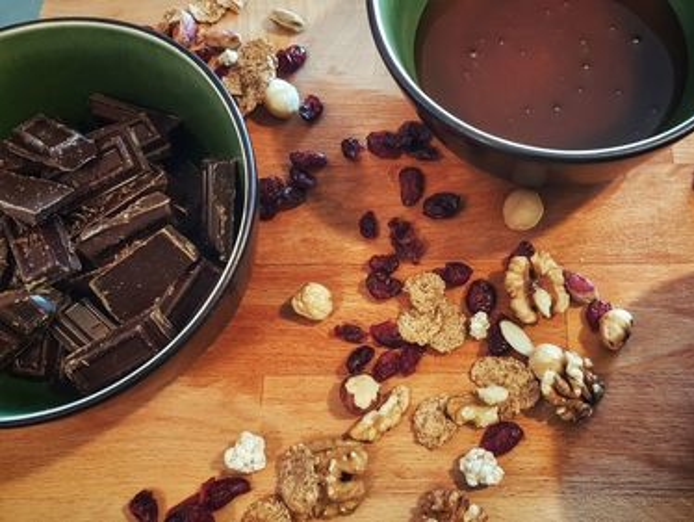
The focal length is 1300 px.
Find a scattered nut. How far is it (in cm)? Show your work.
Position in the image: (381, 417)
Endpoints: (355, 439), (409, 392)
Apparent size = √((409 - 355)² + (439 - 392)²) = 72 px
Actual size ≈ 2.4 cm
Depth = focal length × actual size / apparent size = 1300 × 2.4 / 72 = 43.3 cm
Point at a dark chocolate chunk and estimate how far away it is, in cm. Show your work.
Position in the image: (117, 352)
Endpoints: (69, 379), (169, 324)
Apparent size = √((169 - 69)² + (379 - 324)²) = 114 px
Actual size ≈ 3.7 cm
Depth = focal length × actual size / apparent size = 1300 × 3.7 / 114 = 42.2 cm
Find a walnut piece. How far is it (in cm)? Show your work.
Position in the image: (449, 508)
Endpoints: (420, 504), (485, 511)
Apparent size = √((485 - 420)² + (511 - 504)²) = 65 px
Actual size ≈ 2.1 cm
Depth = focal length × actual size / apparent size = 1300 × 2.1 / 65 = 42.0 cm
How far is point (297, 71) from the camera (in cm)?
49.2
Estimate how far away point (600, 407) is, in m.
0.441
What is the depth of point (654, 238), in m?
0.466
